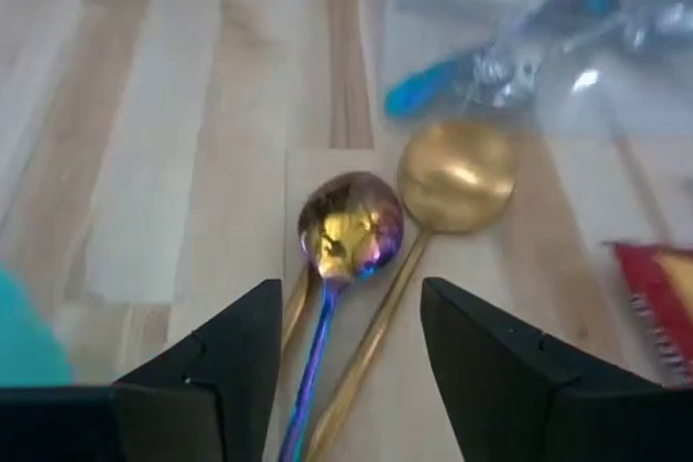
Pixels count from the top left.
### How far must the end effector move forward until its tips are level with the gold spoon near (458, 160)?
Looks like 9 centimeters.

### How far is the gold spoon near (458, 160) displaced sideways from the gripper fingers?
For the gold spoon near (458, 160): 5 centimeters right.

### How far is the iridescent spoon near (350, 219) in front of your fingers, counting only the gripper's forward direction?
Roughly 7 centimeters.

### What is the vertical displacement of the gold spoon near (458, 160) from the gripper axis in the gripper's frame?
2 centimeters up relative to the gripper axis.

